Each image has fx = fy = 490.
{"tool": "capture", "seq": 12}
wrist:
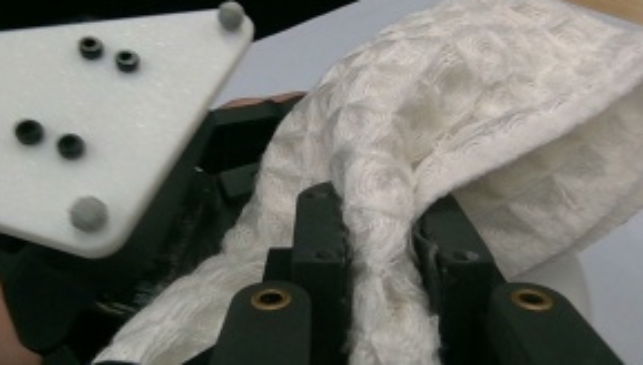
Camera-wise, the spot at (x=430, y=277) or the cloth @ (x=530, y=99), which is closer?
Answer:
The spot at (x=430, y=277)
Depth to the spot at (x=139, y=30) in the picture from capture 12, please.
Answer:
11.2 centimeters
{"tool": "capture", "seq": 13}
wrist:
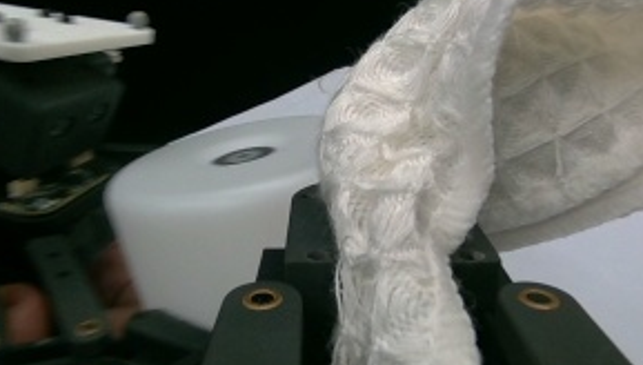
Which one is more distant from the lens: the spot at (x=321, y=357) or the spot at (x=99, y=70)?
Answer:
The spot at (x=99, y=70)
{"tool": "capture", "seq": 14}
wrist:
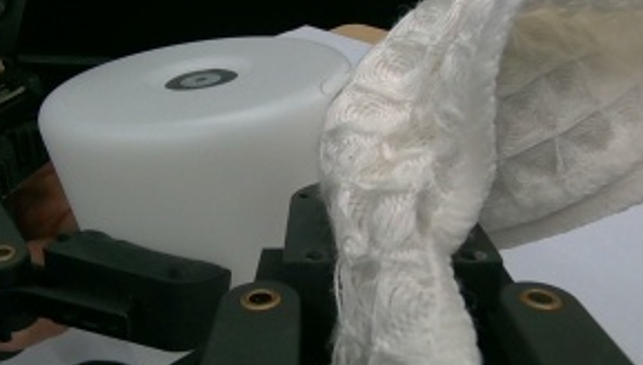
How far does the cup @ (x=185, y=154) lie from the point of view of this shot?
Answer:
11.2 centimeters
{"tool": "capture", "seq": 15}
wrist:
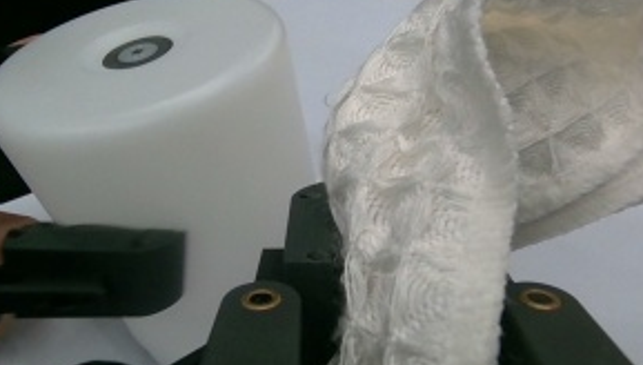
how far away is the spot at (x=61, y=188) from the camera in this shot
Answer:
12.4 centimeters
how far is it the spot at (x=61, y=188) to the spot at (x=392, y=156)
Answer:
9.0 centimeters
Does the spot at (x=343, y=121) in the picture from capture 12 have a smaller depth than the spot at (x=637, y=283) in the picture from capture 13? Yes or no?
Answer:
Yes
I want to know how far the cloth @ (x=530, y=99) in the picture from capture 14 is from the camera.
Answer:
10.6 centimeters
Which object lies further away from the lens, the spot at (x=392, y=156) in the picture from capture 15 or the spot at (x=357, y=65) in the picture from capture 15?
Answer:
The spot at (x=357, y=65) in the picture from capture 15
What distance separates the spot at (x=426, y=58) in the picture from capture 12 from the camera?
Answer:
9.8 centimeters
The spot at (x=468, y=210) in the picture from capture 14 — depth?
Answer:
7.6 centimeters
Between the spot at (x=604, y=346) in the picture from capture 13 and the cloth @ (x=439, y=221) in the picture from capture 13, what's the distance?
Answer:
2.9 centimeters
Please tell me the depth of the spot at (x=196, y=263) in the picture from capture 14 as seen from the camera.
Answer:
11.7 centimeters
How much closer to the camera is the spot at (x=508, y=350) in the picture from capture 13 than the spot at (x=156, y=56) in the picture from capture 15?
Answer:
7.0 centimeters
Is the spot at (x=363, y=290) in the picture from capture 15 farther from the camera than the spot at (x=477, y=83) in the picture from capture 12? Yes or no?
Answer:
No
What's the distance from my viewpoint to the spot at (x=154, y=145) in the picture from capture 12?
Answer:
10.0 centimeters
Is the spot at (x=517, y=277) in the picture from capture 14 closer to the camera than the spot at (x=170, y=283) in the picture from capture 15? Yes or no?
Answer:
No
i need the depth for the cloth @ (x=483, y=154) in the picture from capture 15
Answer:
6.8 centimeters
